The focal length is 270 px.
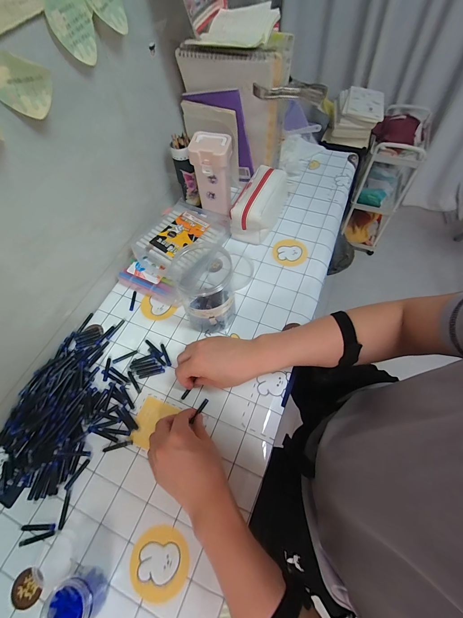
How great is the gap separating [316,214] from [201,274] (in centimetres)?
34.0

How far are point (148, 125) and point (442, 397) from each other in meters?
0.69

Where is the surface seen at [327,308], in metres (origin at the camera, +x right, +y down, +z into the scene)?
(0.635, -0.001, 1.797)

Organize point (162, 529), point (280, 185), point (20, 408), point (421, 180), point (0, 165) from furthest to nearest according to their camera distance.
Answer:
point (421, 180), point (280, 185), point (20, 408), point (162, 529), point (0, 165)

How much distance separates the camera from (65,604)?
0.32 m

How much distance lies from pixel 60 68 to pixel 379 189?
4.818ft

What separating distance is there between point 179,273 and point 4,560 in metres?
0.50

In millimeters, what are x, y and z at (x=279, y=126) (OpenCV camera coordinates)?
(115, -434, 649)

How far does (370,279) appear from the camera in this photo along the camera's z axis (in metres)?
1.72

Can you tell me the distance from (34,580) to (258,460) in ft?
1.09

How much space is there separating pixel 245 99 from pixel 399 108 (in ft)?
3.88

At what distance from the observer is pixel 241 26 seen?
526mm

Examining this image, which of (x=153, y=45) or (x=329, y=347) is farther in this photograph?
(x=153, y=45)

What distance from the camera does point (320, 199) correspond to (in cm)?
73.2

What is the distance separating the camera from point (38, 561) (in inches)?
14.57

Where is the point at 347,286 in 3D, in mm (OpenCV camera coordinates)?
(749, -143, 1758)

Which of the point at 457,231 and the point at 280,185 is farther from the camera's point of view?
the point at 457,231

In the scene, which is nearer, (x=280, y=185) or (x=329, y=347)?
(x=329, y=347)

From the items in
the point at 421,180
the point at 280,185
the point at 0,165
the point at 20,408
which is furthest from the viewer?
the point at 421,180

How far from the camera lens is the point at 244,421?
17.80 inches

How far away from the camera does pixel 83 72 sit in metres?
0.39

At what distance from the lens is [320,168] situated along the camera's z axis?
0.80 meters

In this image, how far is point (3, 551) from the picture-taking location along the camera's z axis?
379 mm
